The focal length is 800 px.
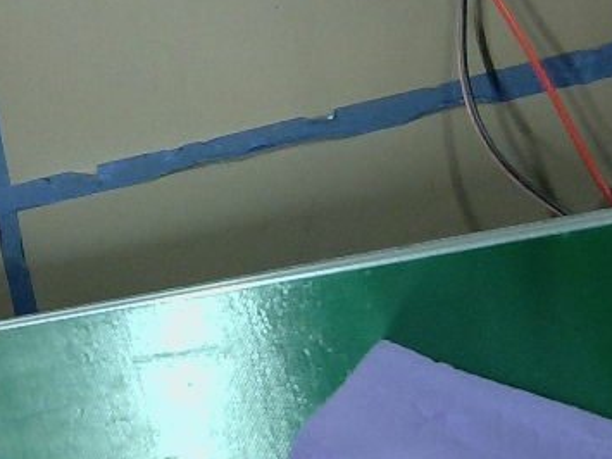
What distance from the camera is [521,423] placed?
17.0cm

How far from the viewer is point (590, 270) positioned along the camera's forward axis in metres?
0.17

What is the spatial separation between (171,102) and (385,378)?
14.2cm

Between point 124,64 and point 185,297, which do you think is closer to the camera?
point 185,297

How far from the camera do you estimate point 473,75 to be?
0.25 metres

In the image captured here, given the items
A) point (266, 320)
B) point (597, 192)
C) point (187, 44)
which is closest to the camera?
point (266, 320)

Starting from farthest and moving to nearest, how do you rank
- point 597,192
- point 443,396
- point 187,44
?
point 187,44 > point 597,192 > point 443,396

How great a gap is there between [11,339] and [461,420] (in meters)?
0.13

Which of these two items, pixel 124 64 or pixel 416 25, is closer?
pixel 416 25

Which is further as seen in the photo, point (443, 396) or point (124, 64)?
point (124, 64)

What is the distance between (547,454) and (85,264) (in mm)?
188

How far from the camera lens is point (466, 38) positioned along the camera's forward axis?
24.7 cm

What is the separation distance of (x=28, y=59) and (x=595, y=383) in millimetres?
224

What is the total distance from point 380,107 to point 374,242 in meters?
0.04

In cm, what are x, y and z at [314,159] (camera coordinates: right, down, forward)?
(0.3, -2.3, 26.5)

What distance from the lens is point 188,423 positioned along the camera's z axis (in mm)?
209

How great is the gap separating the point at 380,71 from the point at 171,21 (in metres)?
0.08

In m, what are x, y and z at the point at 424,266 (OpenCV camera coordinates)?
(0.028, 0.009, 0.186)

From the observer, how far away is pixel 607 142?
0.24 m

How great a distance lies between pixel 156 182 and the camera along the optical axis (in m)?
0.28

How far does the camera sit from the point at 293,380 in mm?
199

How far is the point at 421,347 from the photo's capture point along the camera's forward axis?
18.9 centimetres

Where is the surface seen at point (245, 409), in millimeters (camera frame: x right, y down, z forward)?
(-15, 46, 204)
